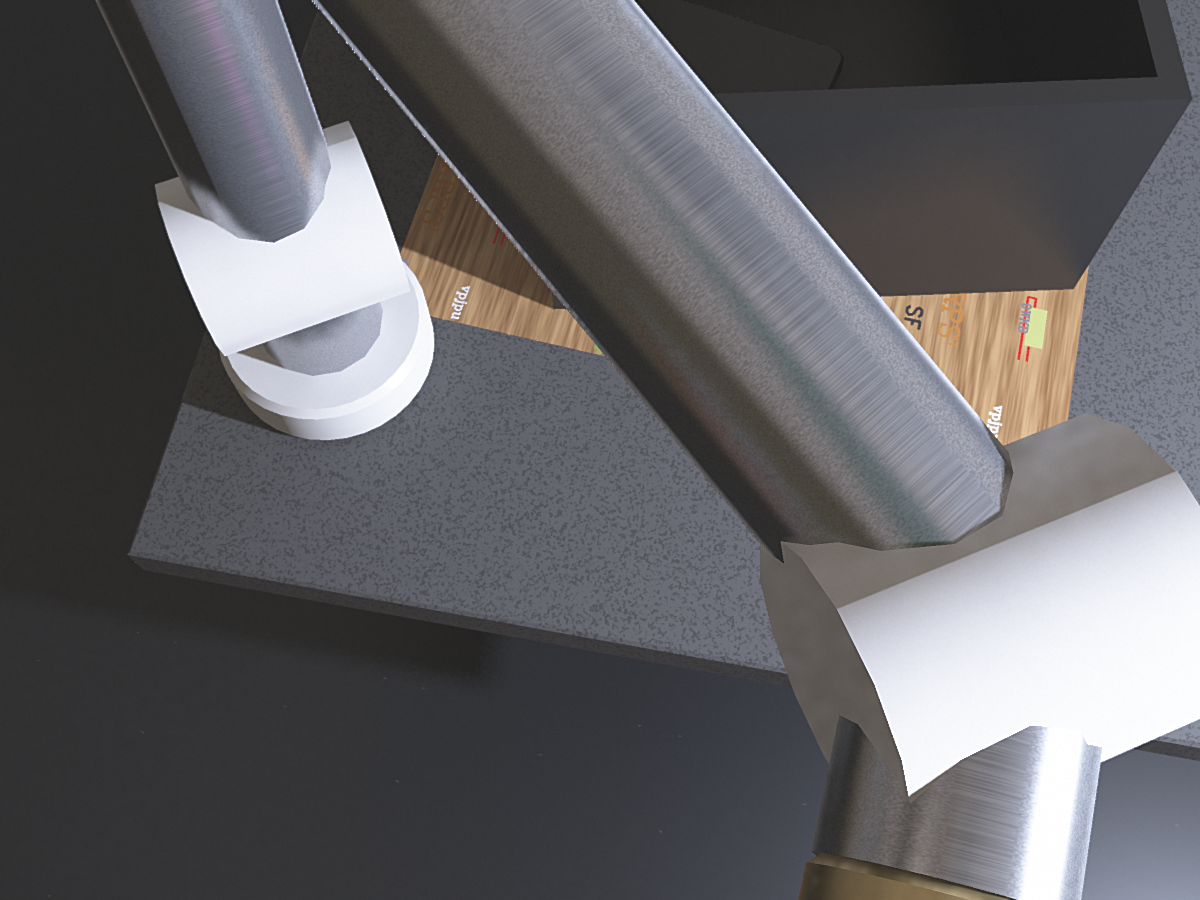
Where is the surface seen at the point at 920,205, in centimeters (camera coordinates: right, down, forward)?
(16.4, -12.5, 66.9)

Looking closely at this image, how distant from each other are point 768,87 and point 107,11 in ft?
1.37

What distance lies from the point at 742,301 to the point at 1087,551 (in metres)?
0.10

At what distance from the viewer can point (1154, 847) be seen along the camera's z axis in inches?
47.64

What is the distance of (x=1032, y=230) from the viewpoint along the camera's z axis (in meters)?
0.69

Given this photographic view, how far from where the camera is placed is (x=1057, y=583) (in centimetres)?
31.6

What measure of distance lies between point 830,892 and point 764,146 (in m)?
0.39

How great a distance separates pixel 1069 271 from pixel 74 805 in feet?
3.32

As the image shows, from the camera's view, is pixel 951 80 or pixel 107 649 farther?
pixel 107 649

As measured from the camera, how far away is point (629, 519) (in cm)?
70.1

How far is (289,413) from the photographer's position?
69.2cm

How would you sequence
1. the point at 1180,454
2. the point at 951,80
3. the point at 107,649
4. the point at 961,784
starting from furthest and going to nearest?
the point at 107,649, the point at 951,80, the point at 1180,454, the point at 961,784

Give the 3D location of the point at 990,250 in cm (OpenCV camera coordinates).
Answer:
(21.2, -10.9, 71.1)

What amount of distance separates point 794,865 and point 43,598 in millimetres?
786

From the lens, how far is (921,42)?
2.697 ft

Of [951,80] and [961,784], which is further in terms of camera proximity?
[951,80]

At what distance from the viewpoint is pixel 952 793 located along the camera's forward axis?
0.31m

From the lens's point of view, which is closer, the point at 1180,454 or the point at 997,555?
the point at 997,555

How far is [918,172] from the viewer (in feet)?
2.11

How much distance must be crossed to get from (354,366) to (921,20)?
0.43 metres

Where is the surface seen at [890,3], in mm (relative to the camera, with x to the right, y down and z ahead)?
(186, -285, 835)

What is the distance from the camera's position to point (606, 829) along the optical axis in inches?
48.13

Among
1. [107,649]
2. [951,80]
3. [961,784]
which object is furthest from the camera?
[107,649]
